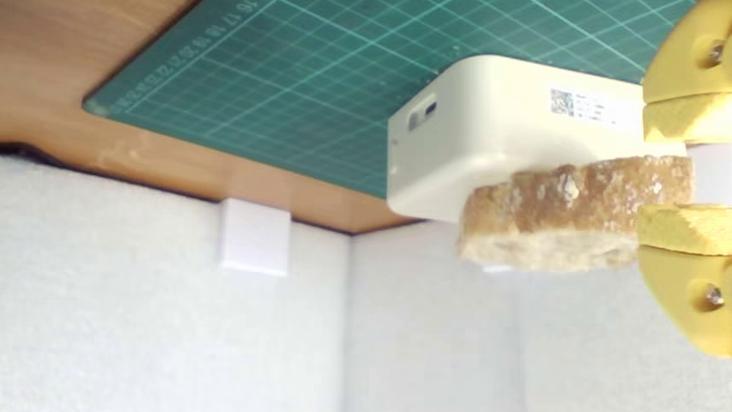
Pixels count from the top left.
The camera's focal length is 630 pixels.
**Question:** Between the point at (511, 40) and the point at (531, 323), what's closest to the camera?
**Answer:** The point at (511, 40)

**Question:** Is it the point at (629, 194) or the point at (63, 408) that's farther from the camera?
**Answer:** The point at (63, 408)

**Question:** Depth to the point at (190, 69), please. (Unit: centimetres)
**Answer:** 36.1 cm

